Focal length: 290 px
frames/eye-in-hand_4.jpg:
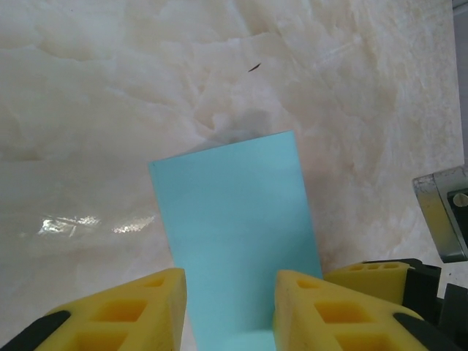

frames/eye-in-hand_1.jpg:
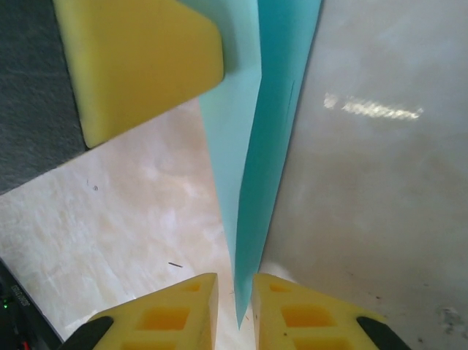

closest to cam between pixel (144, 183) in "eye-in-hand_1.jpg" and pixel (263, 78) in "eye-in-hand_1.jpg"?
pixel (263, 78) in "eye-in-hand_1.jpg"
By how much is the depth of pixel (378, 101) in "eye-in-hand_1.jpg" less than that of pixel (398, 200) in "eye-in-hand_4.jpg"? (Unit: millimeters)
239
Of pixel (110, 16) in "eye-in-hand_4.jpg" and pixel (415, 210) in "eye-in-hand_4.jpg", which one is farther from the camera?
pixel (415, 210) in "eye-in-hand_4.jpg"
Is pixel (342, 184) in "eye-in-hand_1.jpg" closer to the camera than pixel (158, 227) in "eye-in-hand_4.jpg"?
yes
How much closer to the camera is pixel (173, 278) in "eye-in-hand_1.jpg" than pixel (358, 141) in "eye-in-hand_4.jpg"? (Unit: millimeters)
125
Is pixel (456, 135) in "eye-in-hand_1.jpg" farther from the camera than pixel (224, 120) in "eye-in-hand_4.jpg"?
no
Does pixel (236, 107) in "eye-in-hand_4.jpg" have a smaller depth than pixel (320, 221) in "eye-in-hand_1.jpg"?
no
